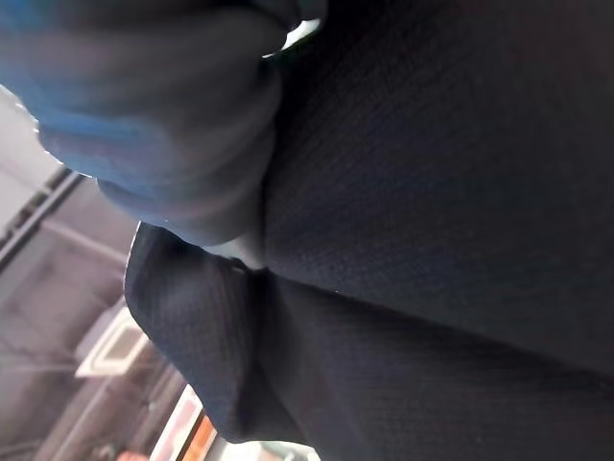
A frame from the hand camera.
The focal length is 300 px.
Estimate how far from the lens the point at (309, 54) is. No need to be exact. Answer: ~0.07 m
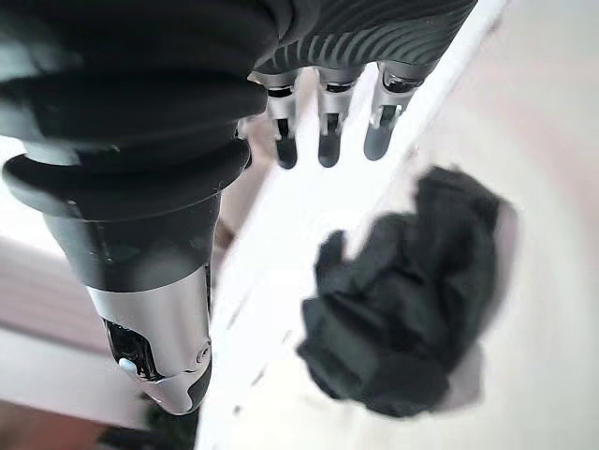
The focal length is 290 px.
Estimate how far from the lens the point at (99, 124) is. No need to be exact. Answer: ~0.04 m
